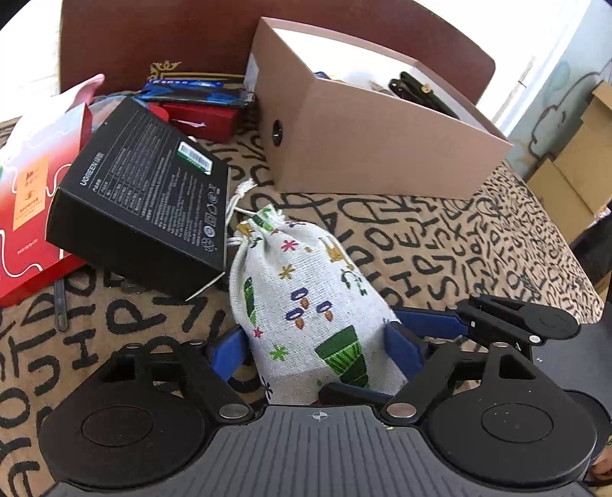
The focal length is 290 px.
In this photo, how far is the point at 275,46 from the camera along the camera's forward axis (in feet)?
0.786

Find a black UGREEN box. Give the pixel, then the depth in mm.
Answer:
(142, 199), 122 mm

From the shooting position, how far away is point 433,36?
392 mm

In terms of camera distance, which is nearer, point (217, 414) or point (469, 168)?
point (217, 414)

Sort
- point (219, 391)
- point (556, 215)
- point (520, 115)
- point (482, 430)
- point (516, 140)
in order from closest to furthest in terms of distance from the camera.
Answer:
1. point (482, 430)
2. point (219, 391)
3. point (520, 115)
4. point (516, 140)
5. point (556, 215)

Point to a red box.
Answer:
(27, 199)

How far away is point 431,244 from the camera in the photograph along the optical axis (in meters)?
0.293

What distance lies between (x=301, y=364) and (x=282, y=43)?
0.909 ft

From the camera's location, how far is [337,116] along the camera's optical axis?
8.04 inches

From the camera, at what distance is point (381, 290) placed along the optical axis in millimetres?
229

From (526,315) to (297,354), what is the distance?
14.5 centimetres

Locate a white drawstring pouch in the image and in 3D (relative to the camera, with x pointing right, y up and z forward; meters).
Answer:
(306, 302), at (-0.005, -0.020, 0.130)

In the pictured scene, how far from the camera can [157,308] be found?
0.159 meters

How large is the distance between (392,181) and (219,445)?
11.78 inches

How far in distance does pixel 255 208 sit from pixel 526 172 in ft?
4.536

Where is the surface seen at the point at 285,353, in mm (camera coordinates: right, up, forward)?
(-14, -42, 122)

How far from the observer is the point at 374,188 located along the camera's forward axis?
0.988ft

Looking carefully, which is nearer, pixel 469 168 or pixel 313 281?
pixel 313 281

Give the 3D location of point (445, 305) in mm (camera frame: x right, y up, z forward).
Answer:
(120, -43, 244)

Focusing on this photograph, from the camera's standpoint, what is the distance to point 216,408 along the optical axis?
60mm

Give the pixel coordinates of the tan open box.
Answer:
[375, 142]
